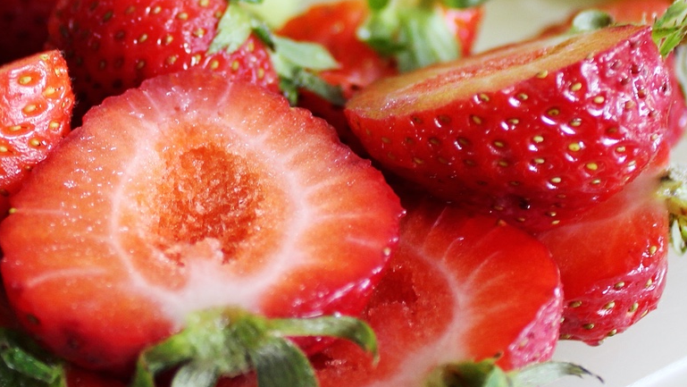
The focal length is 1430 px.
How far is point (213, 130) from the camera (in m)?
0.143
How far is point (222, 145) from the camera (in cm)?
14.2
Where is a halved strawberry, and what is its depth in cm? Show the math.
Location: (195, 231)
Edge pixels: (2, 264), (396, 197)
Apparent size = sqrt((396 - 2)^2 + (264 - 197)^2) = 400 px
Real size ≈ 3.8 cm
Depth = focal length * real size / apparent size = 1430 * 3.8 / 400 = 13.6 cm
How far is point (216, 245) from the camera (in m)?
0.136
